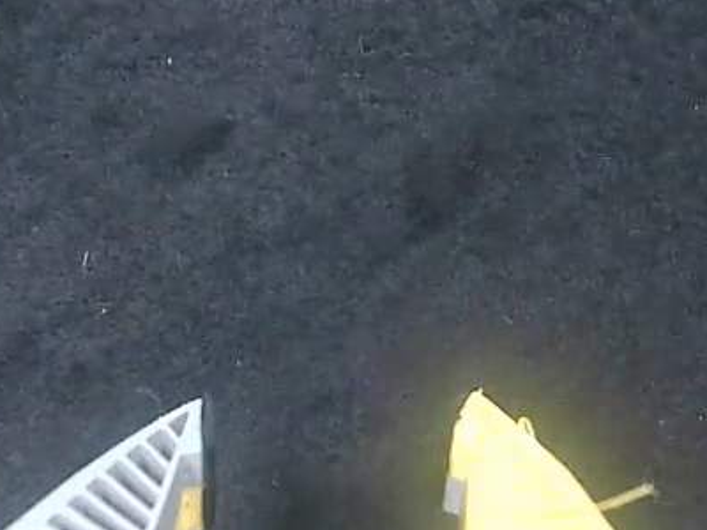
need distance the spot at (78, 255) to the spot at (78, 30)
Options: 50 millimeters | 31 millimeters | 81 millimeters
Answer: 50 millimeters
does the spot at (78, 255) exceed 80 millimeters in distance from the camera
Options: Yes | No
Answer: Yes
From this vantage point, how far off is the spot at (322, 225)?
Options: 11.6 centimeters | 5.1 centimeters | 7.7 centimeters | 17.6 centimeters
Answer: 17.6 centimeters
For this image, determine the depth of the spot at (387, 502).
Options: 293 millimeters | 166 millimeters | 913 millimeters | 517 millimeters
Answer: 166 millimeters
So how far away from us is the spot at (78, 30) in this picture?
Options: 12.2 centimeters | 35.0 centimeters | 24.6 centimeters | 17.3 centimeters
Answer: 17.3 centimeters
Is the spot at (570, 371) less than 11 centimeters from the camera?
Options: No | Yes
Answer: No
